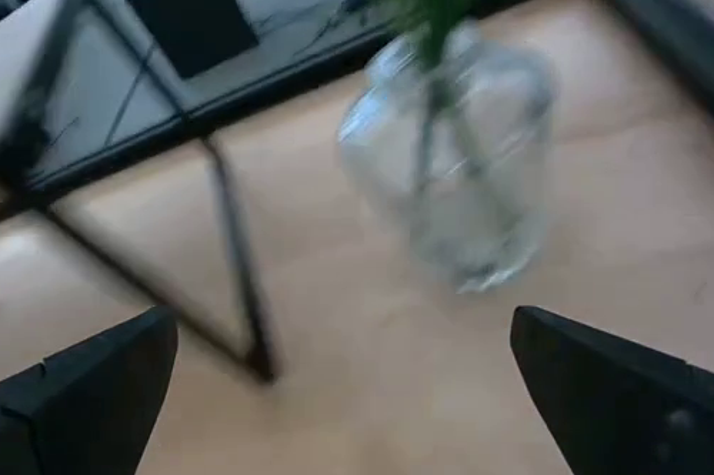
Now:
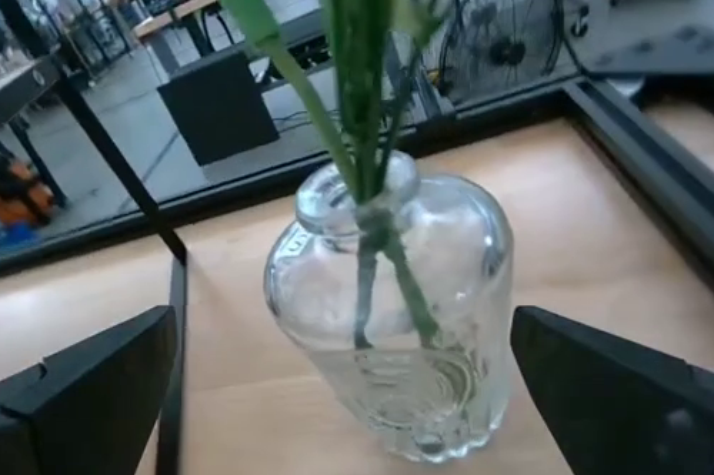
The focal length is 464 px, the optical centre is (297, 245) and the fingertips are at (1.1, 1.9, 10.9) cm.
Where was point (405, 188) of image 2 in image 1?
[469, 51]
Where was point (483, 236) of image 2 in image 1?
[531, 87]
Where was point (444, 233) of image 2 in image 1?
[499, 88]
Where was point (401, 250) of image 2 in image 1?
[463, 105]
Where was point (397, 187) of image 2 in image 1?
[461, 51]
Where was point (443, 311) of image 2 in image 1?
[494, 154]
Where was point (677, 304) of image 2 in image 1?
[682, 140]
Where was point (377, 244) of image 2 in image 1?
[443, 103]
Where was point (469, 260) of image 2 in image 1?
[518, 109]
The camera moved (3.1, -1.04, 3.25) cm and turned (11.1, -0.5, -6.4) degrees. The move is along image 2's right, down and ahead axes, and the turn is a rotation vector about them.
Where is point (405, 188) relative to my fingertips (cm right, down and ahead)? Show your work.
Same point in image 1: (469, 51)
Lens distortion: small
Without the rotation = (469, 51) rotated by (-11.1, 0.5, 6.4) degrees = (479, 168)
Parallax in x = 479 − 405 = 74 px
Pixels from centre = 479 − 297 = 182 px
Depth = (focal length × move right − pixels from centre × move ahead) / parallax = (464 × 3.1 − 182 × 3.25) / 74 = (1438.4 − 591.5) / 74 = 846.9 / 74 = 11.4 cm
Right of the camera = (x − centre x) × depth / focal length = (405 − 297) × 11.4 / 464 = 2.7 cm
Down from the camera = (y − centre y) × depth / focal length = (188 − 245) × 11.4 / 464 = -1.4 cm
Offset = (right, down, depth) − fingertips = (2.7, -1.4, 11.4) − (1.1, 1.9, 10.9) = (1.6, -3.3, 0.5) cm
Between the fingers? no
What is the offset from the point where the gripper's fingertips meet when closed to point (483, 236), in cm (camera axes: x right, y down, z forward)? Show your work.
Same point in image 1: (531, 87)
Lens distortion: small
Without the rotation = (531, 87) rotated by (-11.1, 0.5, 6.4) degrees = (537, 207)
Parallax in x = 537 − 483 = 54 px
Pixels from centre = 537 − 297 = 240 px
Depth = (focal length × move right − pixels from centre × move ahead) / parallax = (464 × 3.1 − 240 × 3.25) / 54 = (1438.4 − 780) / 54 = 658.4 / 54 = 12.2 cm
Right of the camera = (x − centre x) × depth / focal length = (483 − 297) × 12.2 / 464 = 4.9 cm
Down from the camera = (y − centre y) × depth / focal length = (236 − 245) × 12.2 / 464 = -0.2 cm
Offset = (right, down, depth) − fingertips = (4.9, -0.2, 12.2) − (1.1, 1.9, 10.9) = (3.8, -2.1, 1.3) cm
Between the fingers? no
